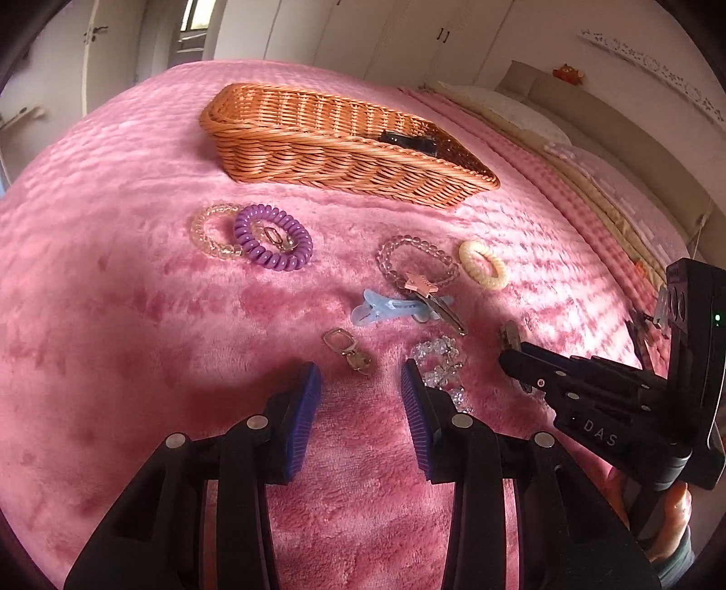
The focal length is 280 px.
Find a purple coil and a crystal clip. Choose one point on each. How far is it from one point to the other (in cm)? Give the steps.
Purple coil: pixel (296, 259), depth ≈ 16.0 cm
Crystal clip: pixel (339, 339), depth ≈ 14.2 cm
Difference across the image ≈ 5.2 cm
Depth difference = 16.0 - 14.2 = 1.8 cm
Straight-line distance = sqrt(difference across the image^2 + depth difference^2) = sqrt(5.2^2 + 1.8^2) = 5.5 cm
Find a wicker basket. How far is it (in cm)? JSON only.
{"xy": [278, 134], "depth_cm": 15.5}
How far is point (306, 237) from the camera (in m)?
0.178
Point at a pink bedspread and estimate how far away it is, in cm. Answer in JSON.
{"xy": [132, 339], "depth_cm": 10.0}
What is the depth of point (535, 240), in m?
0.346
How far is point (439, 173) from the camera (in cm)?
22.2
